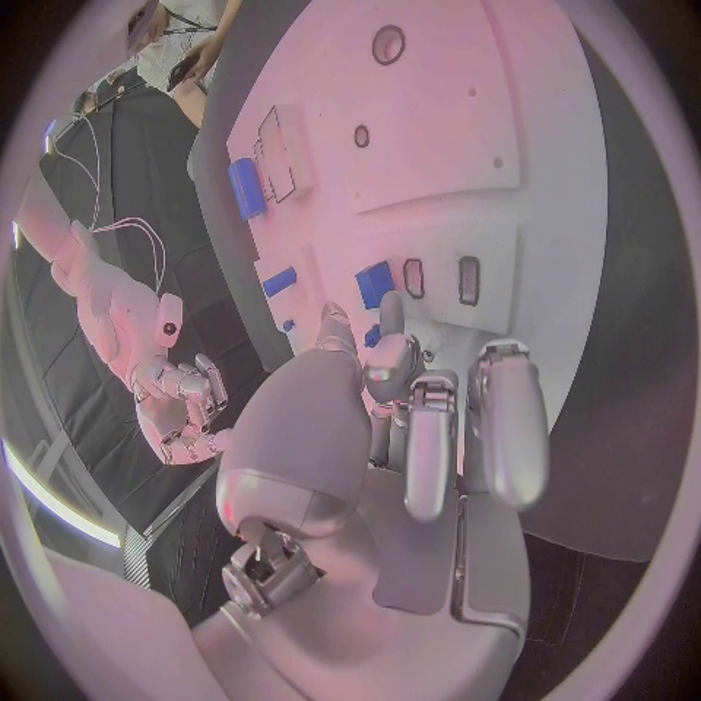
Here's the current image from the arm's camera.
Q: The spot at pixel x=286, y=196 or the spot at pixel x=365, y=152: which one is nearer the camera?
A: The spot at pixel x=365, y=152
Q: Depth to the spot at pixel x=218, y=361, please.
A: 1.004 metres
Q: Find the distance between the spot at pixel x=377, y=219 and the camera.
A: 0.129 metres
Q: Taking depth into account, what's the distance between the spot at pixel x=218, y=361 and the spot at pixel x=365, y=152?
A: 1.217 metres
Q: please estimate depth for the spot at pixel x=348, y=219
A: 0.146 metres
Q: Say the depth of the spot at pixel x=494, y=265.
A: 0.087 metres
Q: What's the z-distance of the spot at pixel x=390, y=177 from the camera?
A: 0.103 metres
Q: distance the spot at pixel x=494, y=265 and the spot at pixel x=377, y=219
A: 0.082 metres
